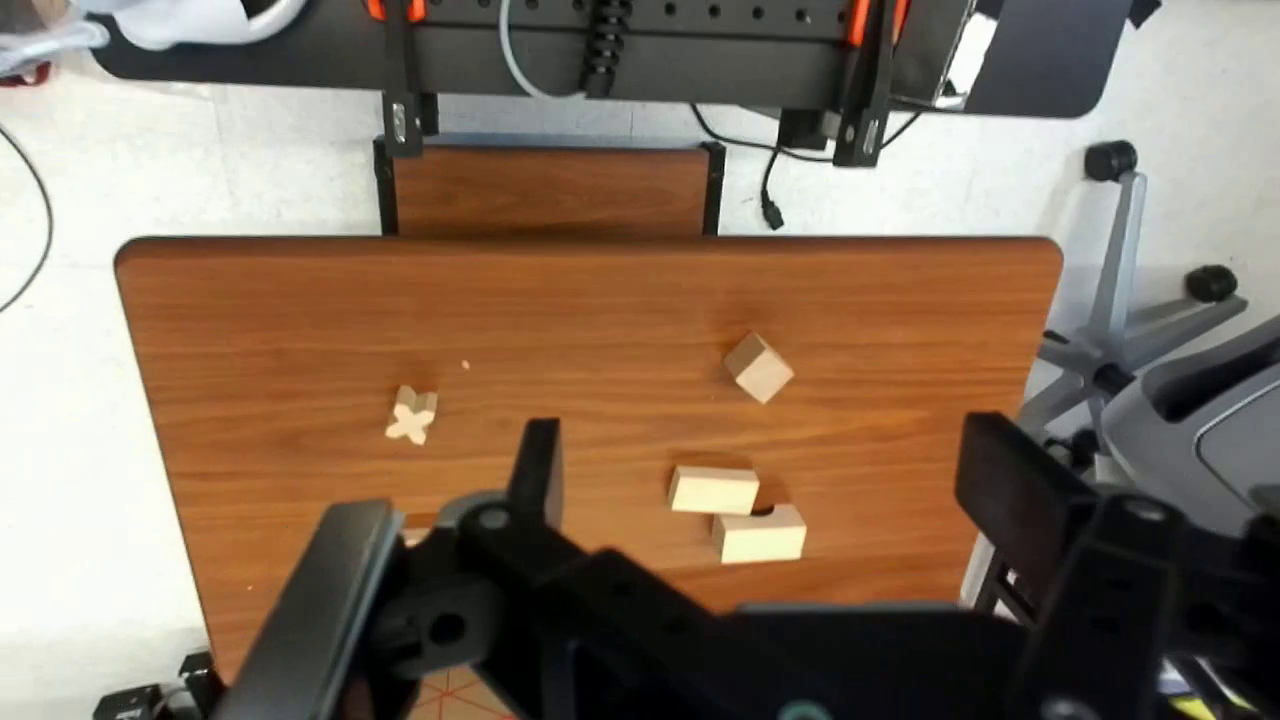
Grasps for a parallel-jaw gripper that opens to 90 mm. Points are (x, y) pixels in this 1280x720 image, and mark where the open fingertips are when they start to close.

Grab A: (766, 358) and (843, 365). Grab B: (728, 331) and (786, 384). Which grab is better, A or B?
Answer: B

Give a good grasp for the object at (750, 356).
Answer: [[709, 394], [803, 332]]

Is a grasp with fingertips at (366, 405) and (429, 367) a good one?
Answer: No

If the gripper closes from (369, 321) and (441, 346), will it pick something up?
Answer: No

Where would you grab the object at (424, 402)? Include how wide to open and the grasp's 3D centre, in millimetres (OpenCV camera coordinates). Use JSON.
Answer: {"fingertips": [[378, 399], [447, 419]], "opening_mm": 44, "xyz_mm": [-146, 30, 471]}

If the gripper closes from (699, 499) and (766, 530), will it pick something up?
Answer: No

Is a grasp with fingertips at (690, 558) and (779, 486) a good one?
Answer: Yes

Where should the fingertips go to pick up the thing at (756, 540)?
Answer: [[701, 541], [766, 489]]

